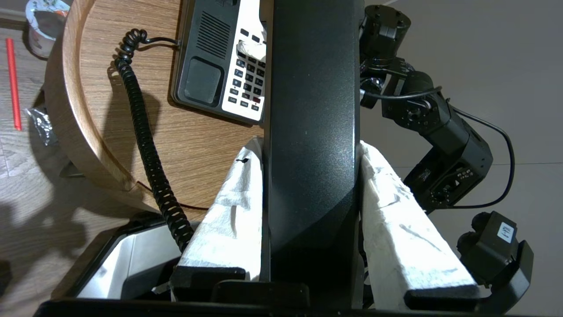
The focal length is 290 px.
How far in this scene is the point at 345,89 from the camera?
0.098 meters

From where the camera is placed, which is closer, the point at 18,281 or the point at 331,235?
the point at 331,235

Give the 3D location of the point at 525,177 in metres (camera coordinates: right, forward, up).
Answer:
(0.546, 0.638, -0.034)

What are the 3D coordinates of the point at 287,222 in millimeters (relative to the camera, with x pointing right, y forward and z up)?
(1, 95, -20)

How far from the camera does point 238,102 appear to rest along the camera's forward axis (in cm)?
43.5

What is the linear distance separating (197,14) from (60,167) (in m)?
0.661

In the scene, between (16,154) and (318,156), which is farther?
(16,154)

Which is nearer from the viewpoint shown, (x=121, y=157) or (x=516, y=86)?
(x=121, y=157)

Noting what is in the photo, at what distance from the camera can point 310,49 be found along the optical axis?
9.9 centimetres

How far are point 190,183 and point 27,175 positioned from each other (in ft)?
1.943

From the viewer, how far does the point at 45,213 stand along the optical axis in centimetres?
74.7

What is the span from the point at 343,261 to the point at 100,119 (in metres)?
0.343

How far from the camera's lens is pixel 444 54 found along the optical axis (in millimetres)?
760

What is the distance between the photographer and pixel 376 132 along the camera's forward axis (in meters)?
0.933

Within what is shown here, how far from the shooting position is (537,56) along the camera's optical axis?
63.4 centimetres

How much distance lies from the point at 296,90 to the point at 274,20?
0.086 feet

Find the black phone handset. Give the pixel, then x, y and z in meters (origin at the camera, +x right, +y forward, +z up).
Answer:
(312, 110), at (0.010, 0.098, 0.018)

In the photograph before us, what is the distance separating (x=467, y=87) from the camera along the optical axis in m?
0.723
